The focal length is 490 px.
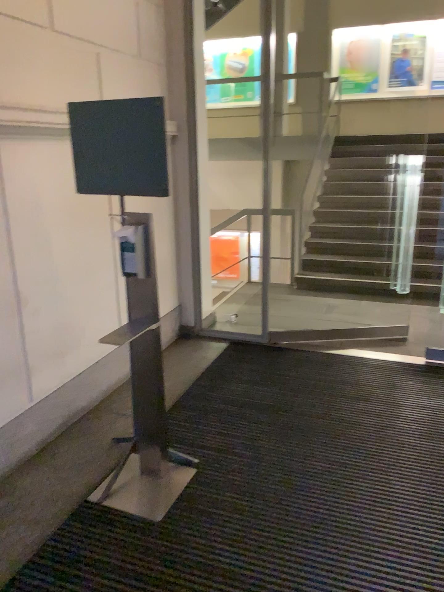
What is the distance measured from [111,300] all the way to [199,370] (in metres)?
0.88

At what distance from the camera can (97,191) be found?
2.23 m

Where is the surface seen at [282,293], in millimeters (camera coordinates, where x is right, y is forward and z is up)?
(577, 4645, -40)

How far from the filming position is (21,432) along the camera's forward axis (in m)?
2.58

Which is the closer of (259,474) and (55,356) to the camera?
(259,474)

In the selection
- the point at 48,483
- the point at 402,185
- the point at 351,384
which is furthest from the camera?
the point at 402,185

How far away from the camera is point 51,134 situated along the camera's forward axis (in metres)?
2.56

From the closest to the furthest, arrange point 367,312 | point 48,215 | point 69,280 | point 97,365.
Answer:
point 48,215 → point 69,280 → point 97,365 → point 367,312

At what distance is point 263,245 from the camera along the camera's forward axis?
403cm

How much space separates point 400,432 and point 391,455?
25cm

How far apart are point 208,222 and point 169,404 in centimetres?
191

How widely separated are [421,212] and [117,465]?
3066 mm

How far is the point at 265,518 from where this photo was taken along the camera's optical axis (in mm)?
2213

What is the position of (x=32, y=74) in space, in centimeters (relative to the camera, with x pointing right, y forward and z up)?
(-94, 245, 107)

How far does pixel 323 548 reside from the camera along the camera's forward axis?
2.04 meters

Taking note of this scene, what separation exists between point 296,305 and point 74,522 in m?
2.80

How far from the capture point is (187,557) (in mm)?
2004

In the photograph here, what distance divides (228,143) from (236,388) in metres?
2.07

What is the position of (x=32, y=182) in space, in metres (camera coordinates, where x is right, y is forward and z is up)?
(-0.96, 2.50, 0.54)

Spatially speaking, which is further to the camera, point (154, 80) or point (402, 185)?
point (402, 185)

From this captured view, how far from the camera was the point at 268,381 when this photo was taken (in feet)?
11.6

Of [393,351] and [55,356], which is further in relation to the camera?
[393,351]

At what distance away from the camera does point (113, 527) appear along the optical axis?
2160mm
